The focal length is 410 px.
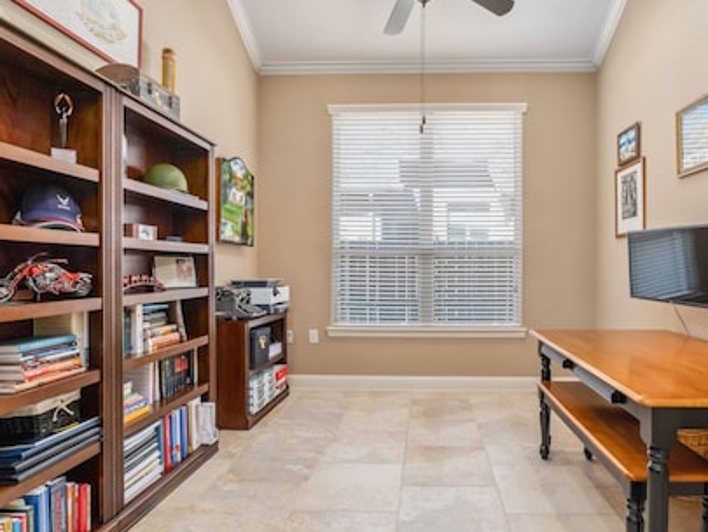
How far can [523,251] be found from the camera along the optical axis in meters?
3.51

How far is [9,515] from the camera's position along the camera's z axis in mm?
1507

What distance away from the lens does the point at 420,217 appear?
367 centimetres

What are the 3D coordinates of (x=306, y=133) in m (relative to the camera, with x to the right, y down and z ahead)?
(-0.37, -1.21, 3.88)

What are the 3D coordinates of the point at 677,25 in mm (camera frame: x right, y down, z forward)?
(1954, -1448, 2170)

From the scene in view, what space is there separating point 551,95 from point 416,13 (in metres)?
1.38

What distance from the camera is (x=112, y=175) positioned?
1854mm

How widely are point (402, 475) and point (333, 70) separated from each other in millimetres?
3346

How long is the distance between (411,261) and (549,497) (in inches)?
88.9

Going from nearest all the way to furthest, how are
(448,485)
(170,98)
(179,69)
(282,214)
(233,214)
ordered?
(448,485) < (170,98) < (179,69) < (233,214) < (282,214)

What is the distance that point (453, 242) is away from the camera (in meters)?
3.62

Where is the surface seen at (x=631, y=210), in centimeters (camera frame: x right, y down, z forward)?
(206, -41, 269)

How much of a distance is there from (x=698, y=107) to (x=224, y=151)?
10.4 ft

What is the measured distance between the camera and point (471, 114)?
3574 mm

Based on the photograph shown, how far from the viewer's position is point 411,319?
12.1 ft

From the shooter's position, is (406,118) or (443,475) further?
(406,118)

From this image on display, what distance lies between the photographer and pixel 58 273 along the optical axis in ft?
5.38

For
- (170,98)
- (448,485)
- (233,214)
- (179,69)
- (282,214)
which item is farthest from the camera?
(282,214)

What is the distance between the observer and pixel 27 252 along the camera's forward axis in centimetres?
176

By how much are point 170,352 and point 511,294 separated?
2.70m

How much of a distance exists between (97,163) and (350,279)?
230cm

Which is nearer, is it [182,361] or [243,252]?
[182,361]

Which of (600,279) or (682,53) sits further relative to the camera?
(600,279)
